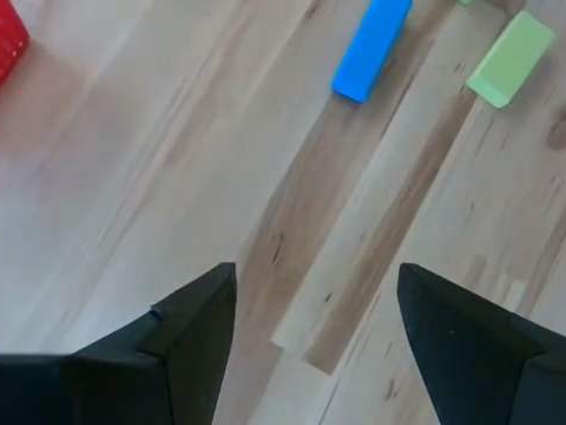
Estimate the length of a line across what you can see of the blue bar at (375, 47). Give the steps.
True size ≈ 2.6 cm
Edges: (353, 36), (388, 54)
Apparent size = √((388 − 353)² + (54 − 36)²) = 39 px
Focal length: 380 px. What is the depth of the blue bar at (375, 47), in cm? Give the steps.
Distance = focal length × true size ÷ apparent size = 380 × 2.6 ÷ 39 = 25.3 cm
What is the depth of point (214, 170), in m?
0.247
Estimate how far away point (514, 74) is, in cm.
25.4
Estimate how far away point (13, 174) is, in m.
0.238
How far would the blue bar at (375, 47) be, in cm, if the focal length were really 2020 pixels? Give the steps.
Distance = focal length × true size ÷ apparent size = 2020 × 2.6 ÷ 39 = 134.7 cm
